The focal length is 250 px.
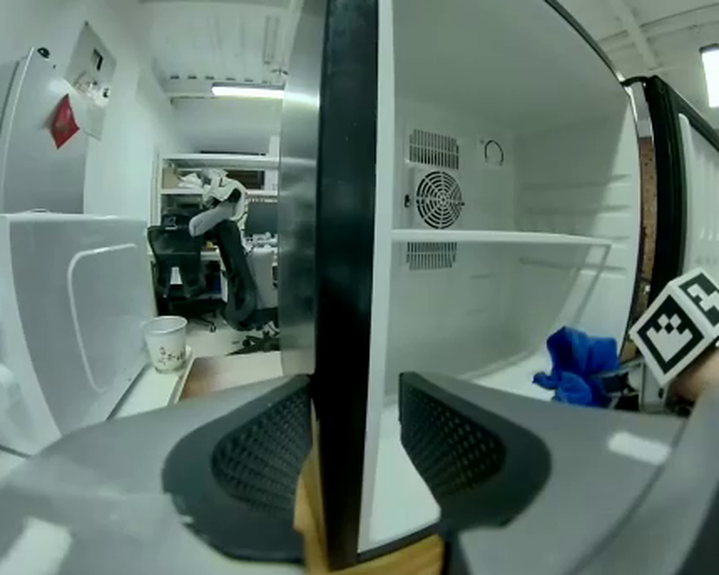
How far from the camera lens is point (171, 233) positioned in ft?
6.49

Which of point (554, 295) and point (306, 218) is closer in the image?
point (306, 218)

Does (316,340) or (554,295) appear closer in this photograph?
(316,340)

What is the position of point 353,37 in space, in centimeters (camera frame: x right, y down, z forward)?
(-0.2, -9.1, 6.5)

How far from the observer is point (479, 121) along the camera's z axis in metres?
0.32

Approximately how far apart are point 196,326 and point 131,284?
265.2 cm

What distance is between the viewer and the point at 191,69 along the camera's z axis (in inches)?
76.91

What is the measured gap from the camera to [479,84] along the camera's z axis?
0.757ft

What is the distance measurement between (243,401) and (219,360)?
472mm

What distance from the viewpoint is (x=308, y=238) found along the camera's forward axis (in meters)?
0.10

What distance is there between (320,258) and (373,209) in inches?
1.10

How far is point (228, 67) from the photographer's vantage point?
6.734 feet

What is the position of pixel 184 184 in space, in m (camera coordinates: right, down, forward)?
(-2.193, -1.219, 2.585)

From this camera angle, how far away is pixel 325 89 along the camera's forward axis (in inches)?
2.71

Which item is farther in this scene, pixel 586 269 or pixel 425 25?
pixel 586 269

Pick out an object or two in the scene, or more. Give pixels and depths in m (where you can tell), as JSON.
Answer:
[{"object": "cloth", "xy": [579, 365]}, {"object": "paper cup", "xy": [164, 343], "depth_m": 0.334}]

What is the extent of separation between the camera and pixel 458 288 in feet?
1.27
